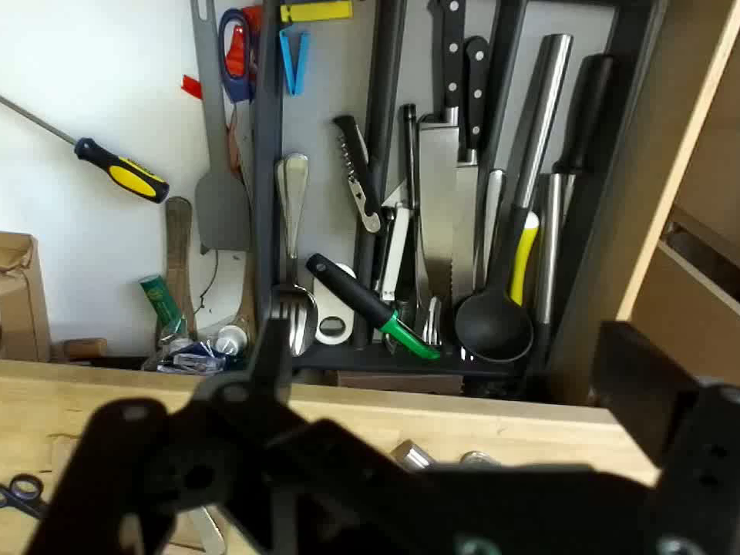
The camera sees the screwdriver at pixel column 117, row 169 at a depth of 542 millimetres.
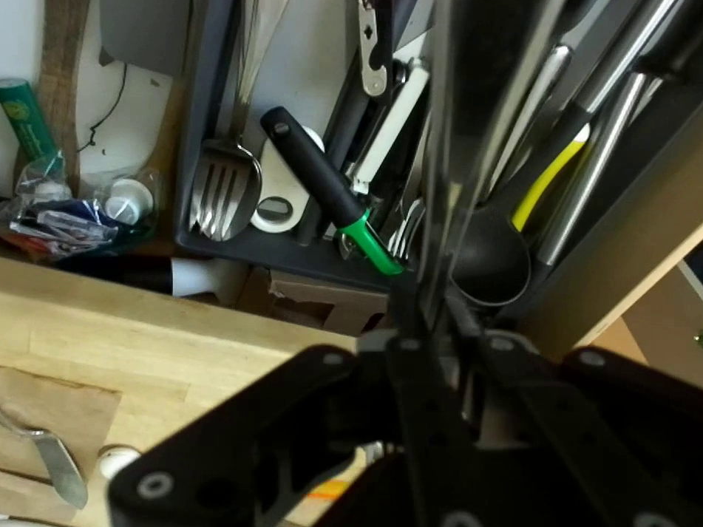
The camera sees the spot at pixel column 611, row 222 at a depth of 447 millimetres.
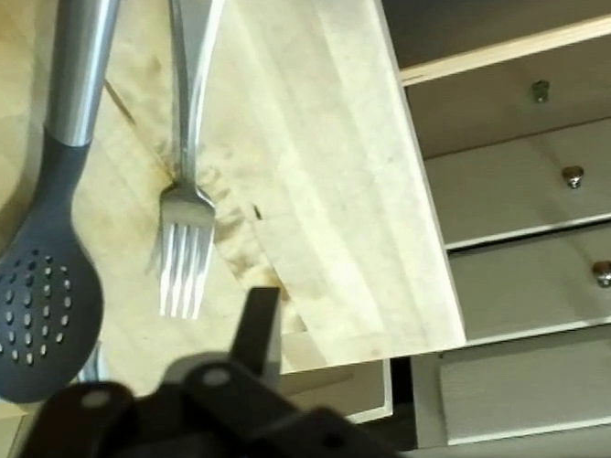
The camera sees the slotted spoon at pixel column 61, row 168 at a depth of 291 millimetres.
